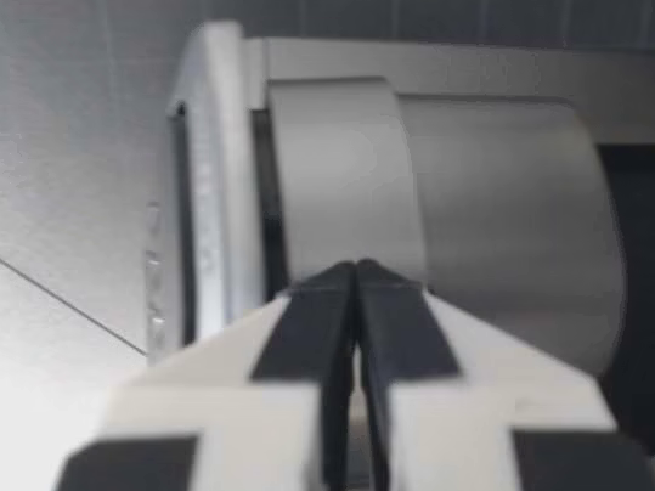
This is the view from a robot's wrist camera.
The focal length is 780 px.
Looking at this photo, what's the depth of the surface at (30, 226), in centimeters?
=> About 44 cm.
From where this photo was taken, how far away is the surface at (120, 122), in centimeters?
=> It's about 42 cm away.
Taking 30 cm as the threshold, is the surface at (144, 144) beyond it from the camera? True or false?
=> True
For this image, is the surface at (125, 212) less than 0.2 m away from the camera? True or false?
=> False
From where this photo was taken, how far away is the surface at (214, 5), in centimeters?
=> It's 39 cm away.
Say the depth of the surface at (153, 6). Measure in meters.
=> About 0.38 m.
